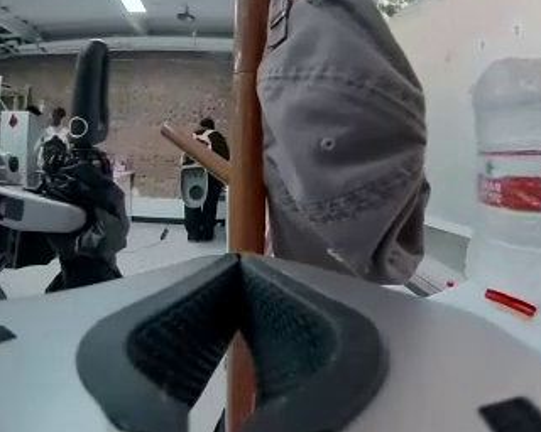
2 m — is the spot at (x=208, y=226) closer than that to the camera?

no

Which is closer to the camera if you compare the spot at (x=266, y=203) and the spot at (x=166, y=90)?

the spot at (x=266, y=203)

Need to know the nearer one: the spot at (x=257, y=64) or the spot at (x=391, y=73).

the spot at (x=391, y=73)

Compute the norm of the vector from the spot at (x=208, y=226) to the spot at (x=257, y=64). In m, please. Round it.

2.9 m

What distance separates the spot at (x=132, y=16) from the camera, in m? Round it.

2.2 m

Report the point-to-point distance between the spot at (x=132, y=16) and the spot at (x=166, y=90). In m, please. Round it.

1.1 m

